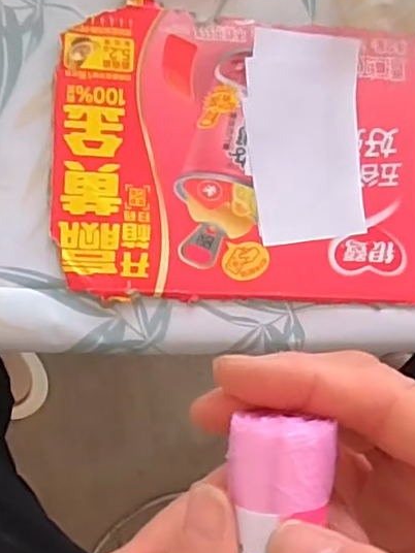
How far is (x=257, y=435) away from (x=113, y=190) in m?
0.32

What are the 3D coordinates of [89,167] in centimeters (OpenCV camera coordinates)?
(-8.2, -7.5, 44.5)

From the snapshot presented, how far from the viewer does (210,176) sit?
45.8 cm

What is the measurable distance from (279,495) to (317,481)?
1.1 cm

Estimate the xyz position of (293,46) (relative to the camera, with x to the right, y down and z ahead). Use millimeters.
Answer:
(62, -165, 476)

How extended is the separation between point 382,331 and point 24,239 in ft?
0.87

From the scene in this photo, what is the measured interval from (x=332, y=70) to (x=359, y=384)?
0.37 metres

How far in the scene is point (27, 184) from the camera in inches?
17.42

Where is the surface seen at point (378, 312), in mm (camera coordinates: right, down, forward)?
(125, 27, 469)

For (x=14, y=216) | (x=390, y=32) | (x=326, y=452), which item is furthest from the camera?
(x=390, y=32)

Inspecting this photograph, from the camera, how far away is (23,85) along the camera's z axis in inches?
17.70

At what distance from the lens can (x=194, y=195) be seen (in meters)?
0.46

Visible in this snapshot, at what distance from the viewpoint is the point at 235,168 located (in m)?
0.46

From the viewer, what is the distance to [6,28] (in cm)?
45.2

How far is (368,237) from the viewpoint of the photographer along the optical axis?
0.47 metres

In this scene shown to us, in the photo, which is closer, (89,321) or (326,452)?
(326,452)

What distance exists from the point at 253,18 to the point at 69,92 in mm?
143

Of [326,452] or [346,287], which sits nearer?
[326,452]

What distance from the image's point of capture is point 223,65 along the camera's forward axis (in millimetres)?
467

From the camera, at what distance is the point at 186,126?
0.46 m

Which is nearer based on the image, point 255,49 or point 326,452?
point 326,452

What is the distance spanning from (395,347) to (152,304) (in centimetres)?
18.5

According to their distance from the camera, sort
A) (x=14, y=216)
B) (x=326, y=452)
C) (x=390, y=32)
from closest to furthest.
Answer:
(x=326, y=452)
(x=14, y=216)
(x=390, y=32)
